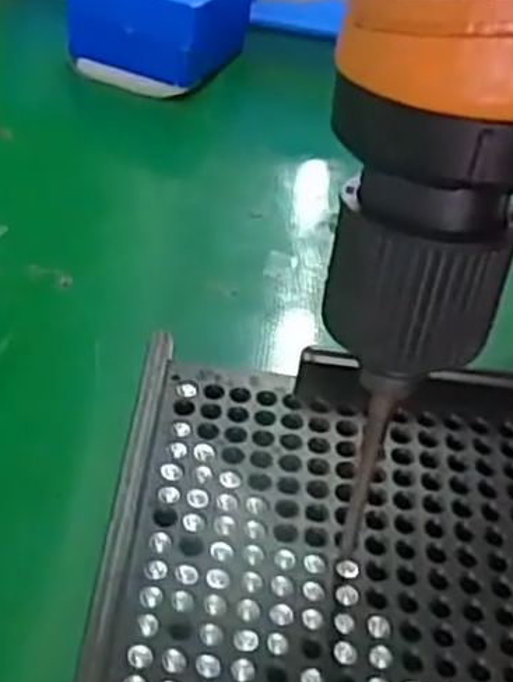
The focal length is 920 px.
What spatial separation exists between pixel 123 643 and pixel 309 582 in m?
0.037

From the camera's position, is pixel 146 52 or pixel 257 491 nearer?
pixel 257 491

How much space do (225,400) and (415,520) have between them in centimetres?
4.9

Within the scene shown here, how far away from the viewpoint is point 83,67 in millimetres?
336

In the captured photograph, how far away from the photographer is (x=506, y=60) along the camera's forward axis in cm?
11.4

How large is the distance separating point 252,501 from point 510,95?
98 mm

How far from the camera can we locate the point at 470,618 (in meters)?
0.171

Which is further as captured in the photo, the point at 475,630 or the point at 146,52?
the point at 146,52

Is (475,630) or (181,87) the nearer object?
(475,630)

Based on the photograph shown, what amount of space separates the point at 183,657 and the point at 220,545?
0.96 inches

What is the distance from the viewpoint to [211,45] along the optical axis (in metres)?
0.329

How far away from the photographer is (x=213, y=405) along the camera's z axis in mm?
202

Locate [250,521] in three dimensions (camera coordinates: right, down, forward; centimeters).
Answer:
(-0.1, 3.6, 18.1)

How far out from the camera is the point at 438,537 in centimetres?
18.4

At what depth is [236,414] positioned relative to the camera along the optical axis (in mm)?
201

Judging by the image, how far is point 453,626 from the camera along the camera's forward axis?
169 mm

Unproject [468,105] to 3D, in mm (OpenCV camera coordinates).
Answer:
(26, -29, 116)

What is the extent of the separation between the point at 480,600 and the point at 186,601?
2.18 inches

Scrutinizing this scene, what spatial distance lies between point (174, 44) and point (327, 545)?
202 millimetres

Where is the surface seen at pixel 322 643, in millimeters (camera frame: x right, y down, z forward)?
(12, 54, 163)

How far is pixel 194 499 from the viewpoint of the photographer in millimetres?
184
